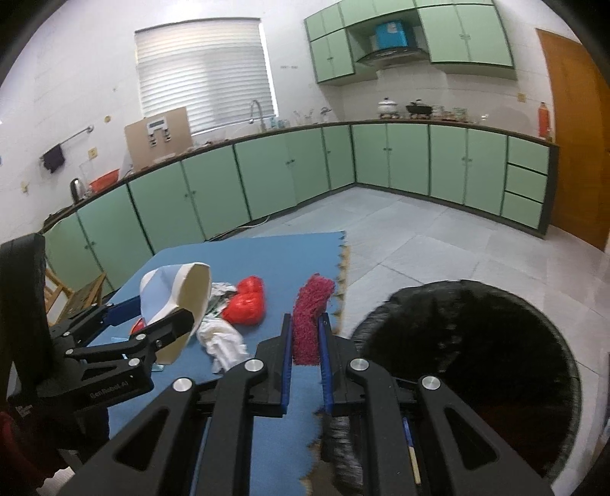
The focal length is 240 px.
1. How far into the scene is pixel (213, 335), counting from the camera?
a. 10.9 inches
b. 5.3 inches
a
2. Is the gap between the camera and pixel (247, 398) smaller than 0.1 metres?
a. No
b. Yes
b
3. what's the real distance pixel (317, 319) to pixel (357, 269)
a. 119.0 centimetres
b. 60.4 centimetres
a
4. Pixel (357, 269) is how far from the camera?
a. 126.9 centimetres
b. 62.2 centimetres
a
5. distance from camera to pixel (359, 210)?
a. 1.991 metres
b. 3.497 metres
a
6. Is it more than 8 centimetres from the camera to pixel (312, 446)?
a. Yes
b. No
a
